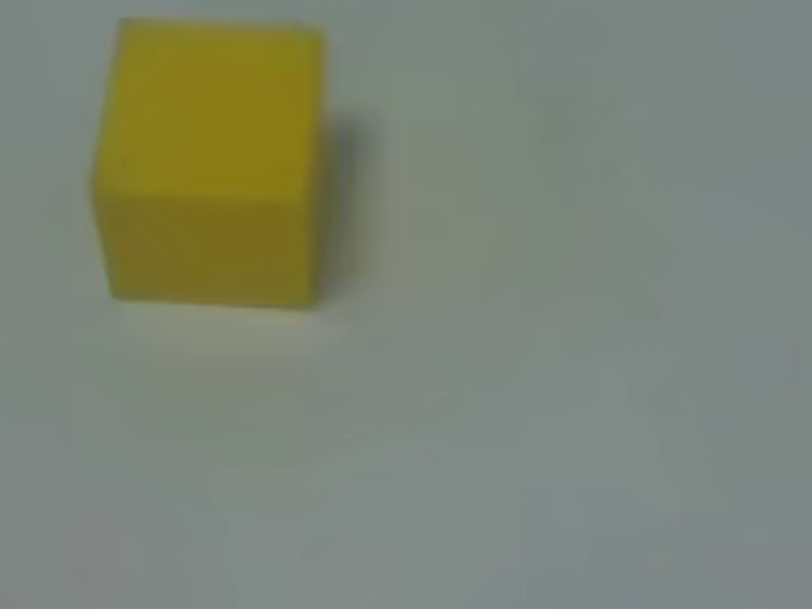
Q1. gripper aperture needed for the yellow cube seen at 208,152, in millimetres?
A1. Approximately 40 millimetres.

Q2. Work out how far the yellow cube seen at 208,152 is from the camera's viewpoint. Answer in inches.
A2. Approximately 15.1 inches.

